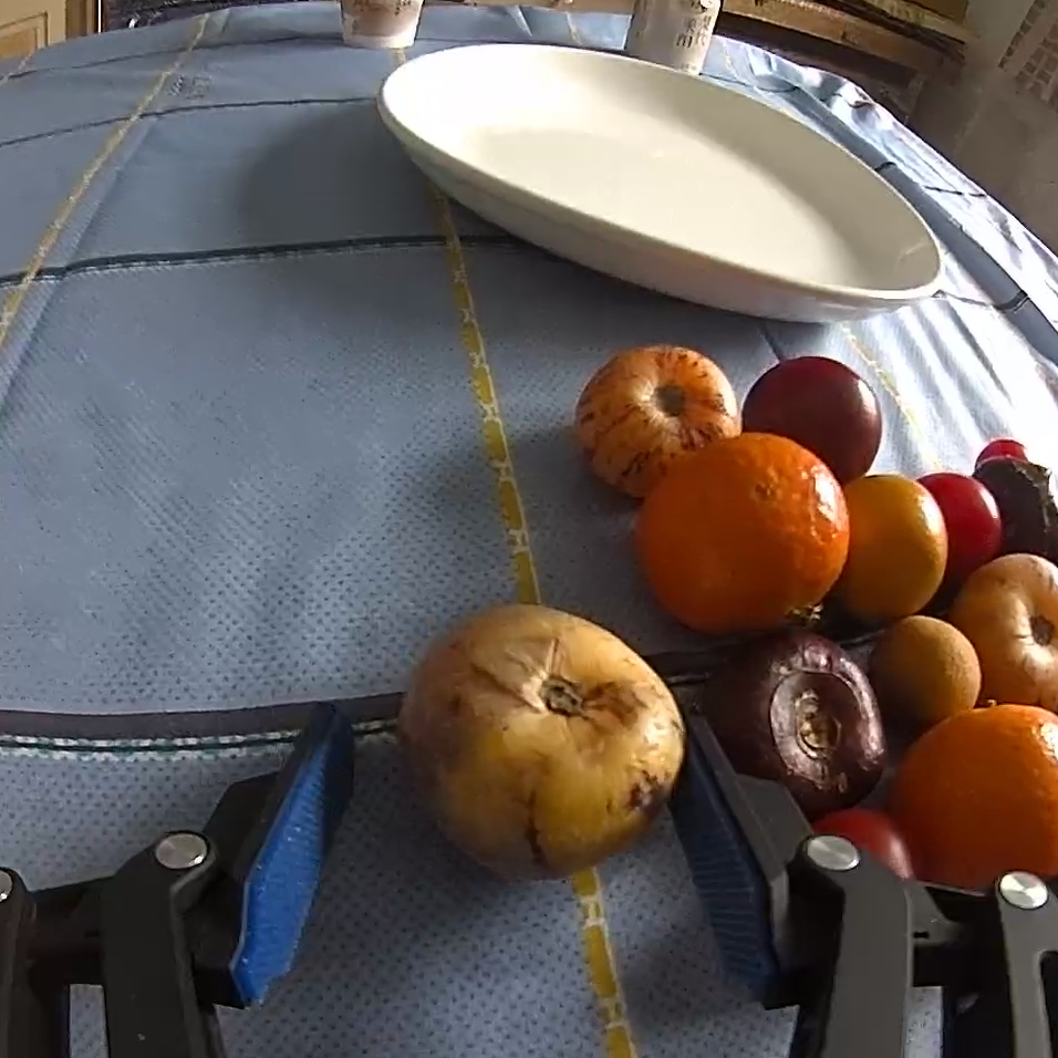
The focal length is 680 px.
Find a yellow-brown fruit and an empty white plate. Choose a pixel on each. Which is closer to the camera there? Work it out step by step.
Yellow-brown fruit: pixel (543, 738), depth ≈ 9.6 cm
Empty white plate: pixel (660, 157), depth ≈ 29.9 cm
Comparison: 9.6 < 29.9
Answer: yellow-brown fruit
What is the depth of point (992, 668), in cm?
13.3
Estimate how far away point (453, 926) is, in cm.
10.8
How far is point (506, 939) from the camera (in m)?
0.108
